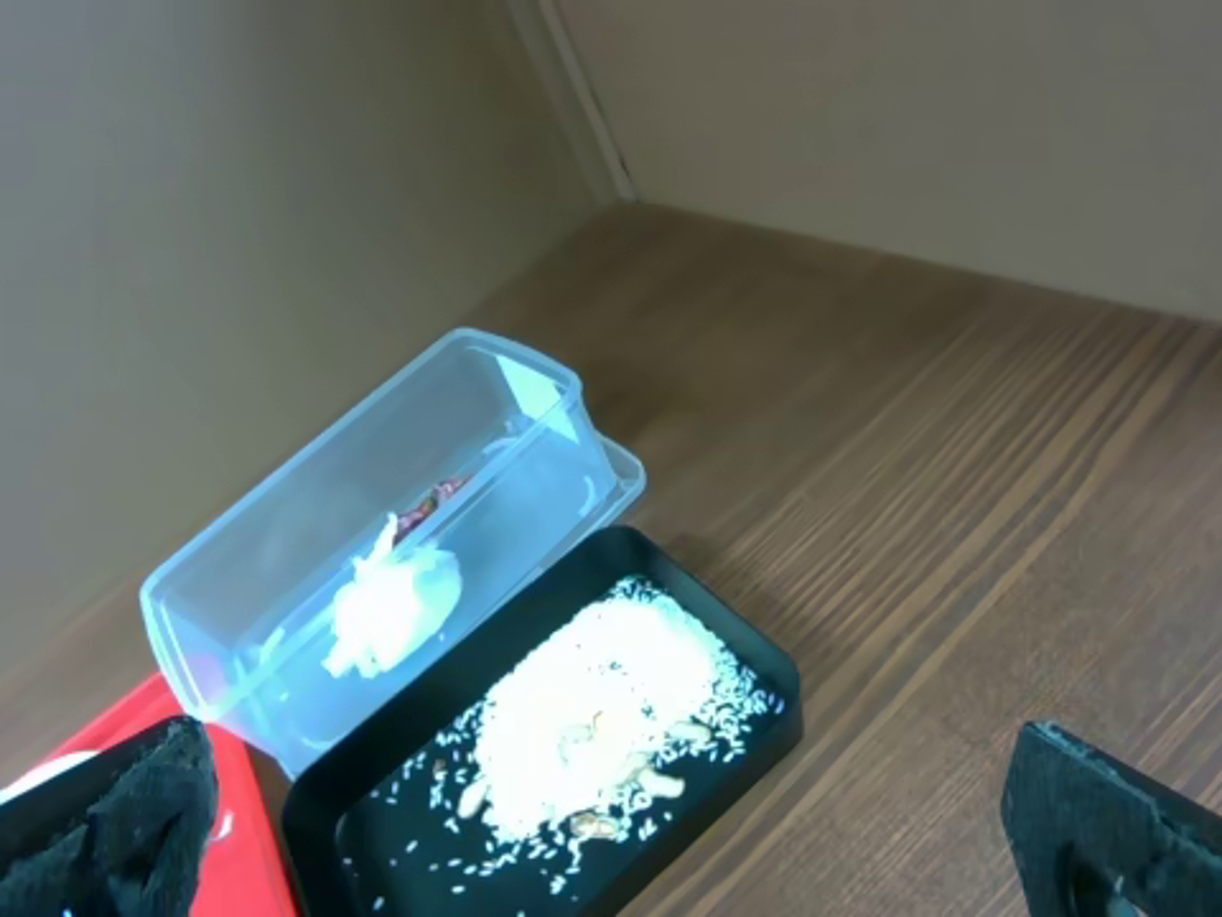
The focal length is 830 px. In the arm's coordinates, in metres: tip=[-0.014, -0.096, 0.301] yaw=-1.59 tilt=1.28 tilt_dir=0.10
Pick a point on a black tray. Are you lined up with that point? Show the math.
Black tray: pixel (568, 727)
Spot straight below the gripper: below the image
Offset right in the image ≈ -0.151 m
Offset up in the image ≈ 0.198 m
Image right, in the arm's axes = (cos(yaw), sin(yaw)) = (cos(-1.59), sin(-1.59)) = (-0.019, -1.000)
Image up, in the arm's axes = (-sin(yaw), cos(yaw)) = (1.000, -0.019)
Move = offset right × image right + offset up × image up = -0.151 × (-0.019, -1.000) + 0.198 × (1.000, -0.019) = (0.201, 0.147) m
Goal = tip + move = (-0.014, -0.096) + (0.201, 0.147) = (0.187, 0.051) m
Distance to move = √(0.201² + 0.147²) = 0.249 m
Lined up (within 0.02 m)? 0.249 ≥ 0.02, so no
